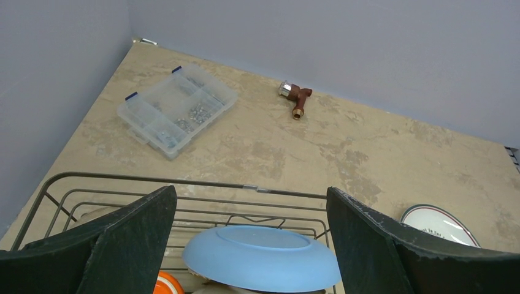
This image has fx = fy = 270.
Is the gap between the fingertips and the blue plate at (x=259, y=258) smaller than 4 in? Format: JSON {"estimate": false}
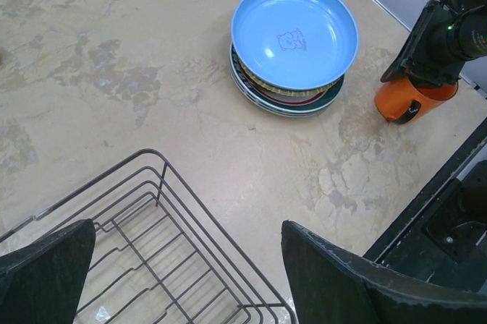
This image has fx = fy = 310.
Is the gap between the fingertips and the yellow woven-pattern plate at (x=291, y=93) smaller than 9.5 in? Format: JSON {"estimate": false}
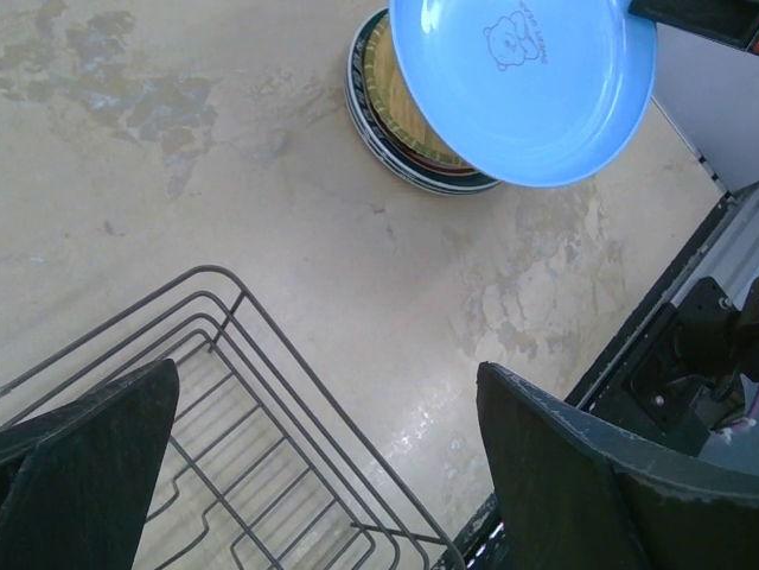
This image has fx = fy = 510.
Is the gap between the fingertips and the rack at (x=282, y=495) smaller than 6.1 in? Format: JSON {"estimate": false}
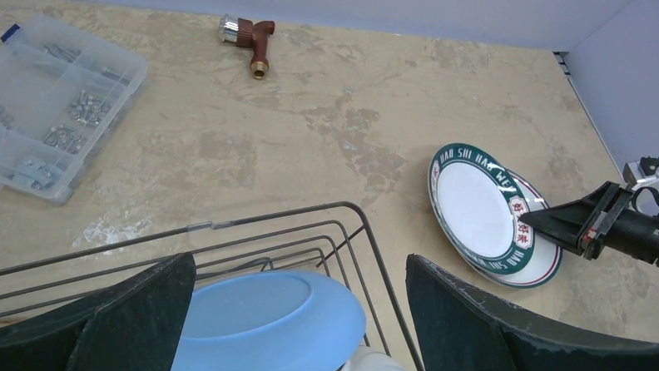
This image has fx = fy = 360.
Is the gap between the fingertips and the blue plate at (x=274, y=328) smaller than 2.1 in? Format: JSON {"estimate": false}
